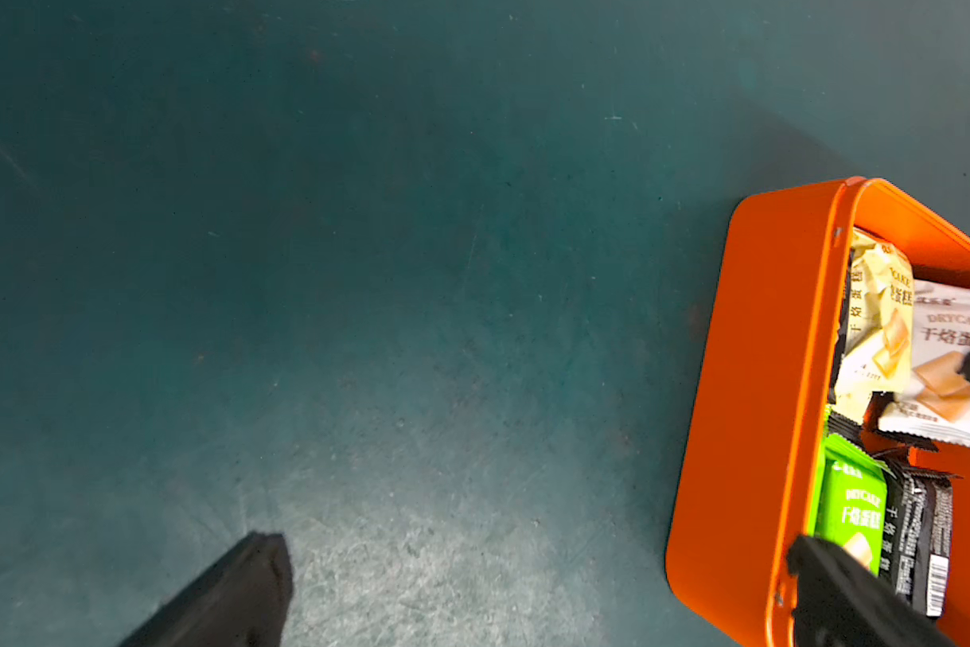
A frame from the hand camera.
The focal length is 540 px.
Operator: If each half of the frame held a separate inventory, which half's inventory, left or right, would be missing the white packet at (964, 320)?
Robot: Left.
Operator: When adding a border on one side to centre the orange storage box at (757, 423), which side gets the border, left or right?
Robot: Right.
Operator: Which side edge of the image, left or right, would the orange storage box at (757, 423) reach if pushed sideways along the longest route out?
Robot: Left.
